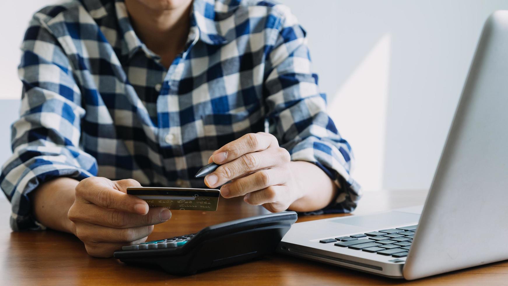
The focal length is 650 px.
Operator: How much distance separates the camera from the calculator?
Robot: 0.564 meters
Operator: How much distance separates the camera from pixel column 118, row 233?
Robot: 0.661 meters
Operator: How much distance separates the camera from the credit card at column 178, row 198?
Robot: 0.595 meters
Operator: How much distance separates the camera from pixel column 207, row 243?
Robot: 0.559 meters
